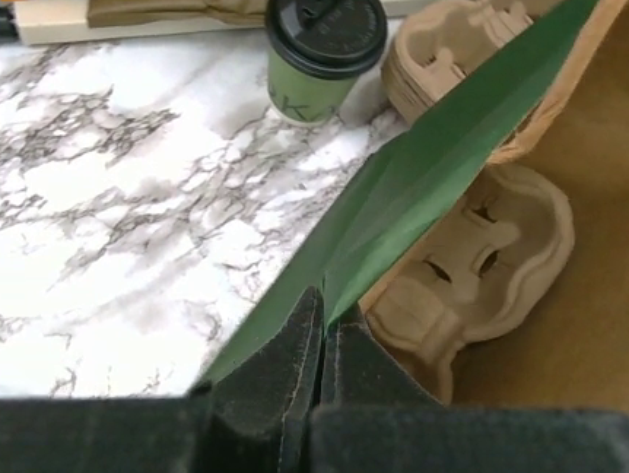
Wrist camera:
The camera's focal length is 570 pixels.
The distance from the camera to the pulp carrier near (461, 34) is 486 mm.
Along the camera's viewing axis, the spot at (332, 140) is 503 mm out.
